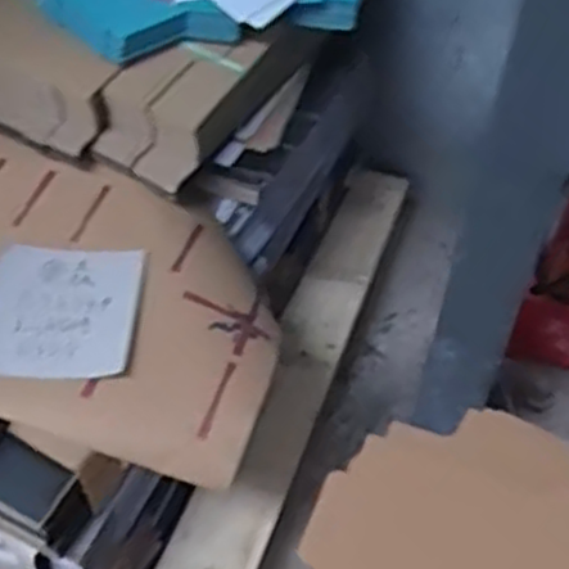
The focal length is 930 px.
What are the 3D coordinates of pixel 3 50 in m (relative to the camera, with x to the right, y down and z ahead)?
(-0.396, -0.329, 1.291)

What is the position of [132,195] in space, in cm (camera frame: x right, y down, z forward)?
(-20.8, -12.2, 127.2)

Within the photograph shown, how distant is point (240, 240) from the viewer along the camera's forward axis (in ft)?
4.588

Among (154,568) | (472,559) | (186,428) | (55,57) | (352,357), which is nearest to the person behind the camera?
(472,559)

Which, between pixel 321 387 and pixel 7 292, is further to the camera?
pixel 321 387

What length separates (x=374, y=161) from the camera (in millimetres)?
1983

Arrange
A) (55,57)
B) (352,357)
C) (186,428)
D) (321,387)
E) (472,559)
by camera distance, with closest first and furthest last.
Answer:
1. (472,559)
2. (186,428)
3. (55,57)
4. (321,387)
5. (352,357)

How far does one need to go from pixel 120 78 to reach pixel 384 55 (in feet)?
2.694

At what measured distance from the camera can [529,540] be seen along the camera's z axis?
2.846 feet

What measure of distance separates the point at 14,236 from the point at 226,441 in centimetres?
40.4

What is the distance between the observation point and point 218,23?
4.204 ft

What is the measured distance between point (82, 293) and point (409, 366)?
0.817 metres

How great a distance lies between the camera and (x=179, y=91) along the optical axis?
1.242 meters

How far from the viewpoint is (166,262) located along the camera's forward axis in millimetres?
1213

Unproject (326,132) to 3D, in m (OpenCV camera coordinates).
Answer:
(0.071, -0.254, 1.539)

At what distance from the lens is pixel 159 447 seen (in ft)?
3.516

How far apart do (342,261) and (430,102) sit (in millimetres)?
405

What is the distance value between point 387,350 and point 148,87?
79.2cm

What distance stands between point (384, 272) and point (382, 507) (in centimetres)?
108.8

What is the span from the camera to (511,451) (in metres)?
0.899

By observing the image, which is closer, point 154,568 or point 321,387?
point 154,568

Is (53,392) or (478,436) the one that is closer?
(478,436)

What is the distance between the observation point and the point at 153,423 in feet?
3.527
